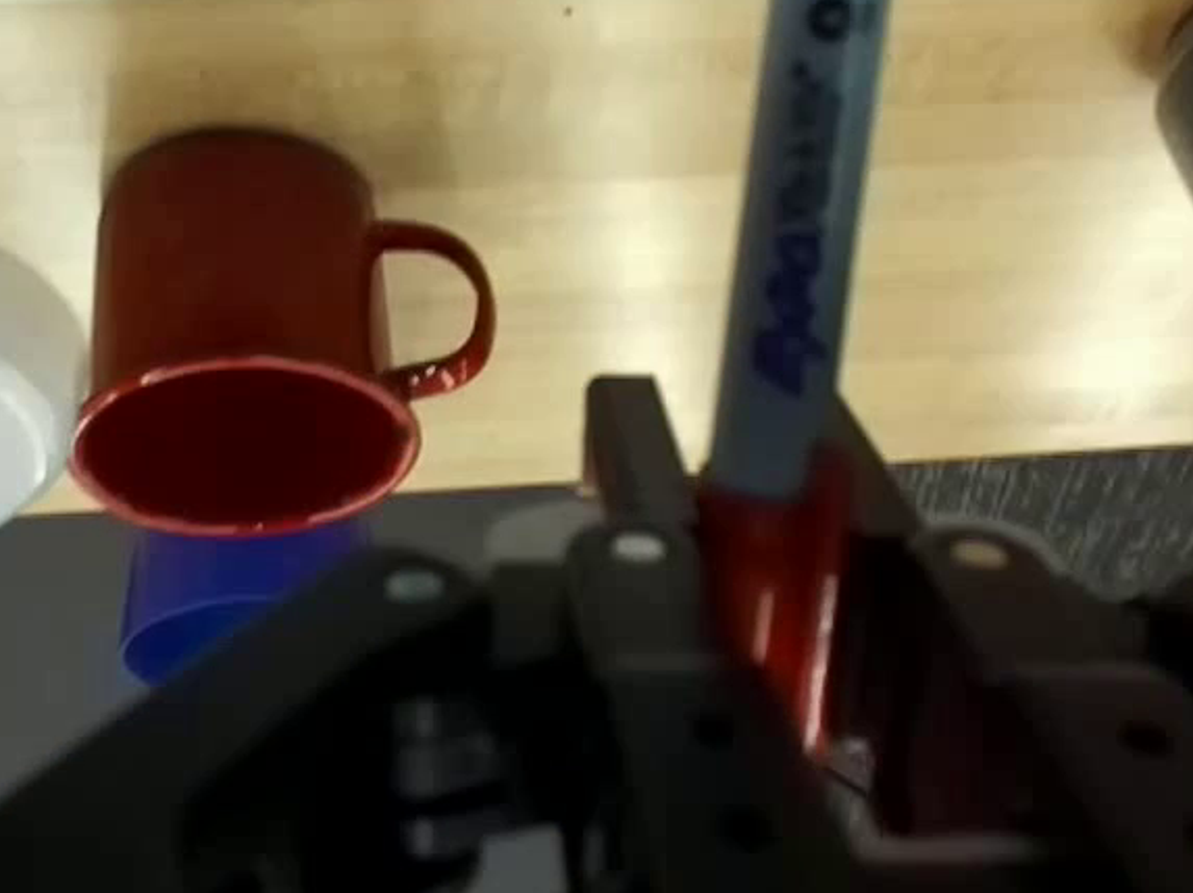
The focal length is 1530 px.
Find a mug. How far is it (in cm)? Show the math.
Position in the image: (250, 431)
Edge pixels: (265, 534), (313, 144)
Size in pixels = √((313 − 265)² + (534 − 144)²) = 393 px
Physical size ≈ 11.0 cm
Depth = focal length × physical size / size in pixels = 1530 × 11.0 / 393 = 42.8 cm
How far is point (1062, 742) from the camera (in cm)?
9.5
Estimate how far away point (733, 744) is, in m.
0.094
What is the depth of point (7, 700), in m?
1.244
